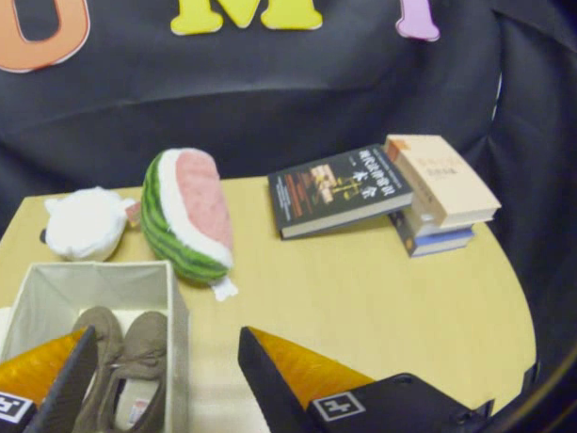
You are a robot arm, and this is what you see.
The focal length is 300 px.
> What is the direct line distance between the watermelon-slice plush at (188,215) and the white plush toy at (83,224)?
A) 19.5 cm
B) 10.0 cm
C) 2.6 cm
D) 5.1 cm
A)
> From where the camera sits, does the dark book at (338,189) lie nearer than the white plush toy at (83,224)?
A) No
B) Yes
A)
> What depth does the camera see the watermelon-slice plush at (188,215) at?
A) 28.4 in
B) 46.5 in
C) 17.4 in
C)
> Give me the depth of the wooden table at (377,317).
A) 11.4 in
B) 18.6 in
B)
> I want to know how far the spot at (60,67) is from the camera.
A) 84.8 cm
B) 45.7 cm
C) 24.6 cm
B)
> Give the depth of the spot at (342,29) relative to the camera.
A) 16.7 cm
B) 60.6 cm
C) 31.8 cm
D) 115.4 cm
B)
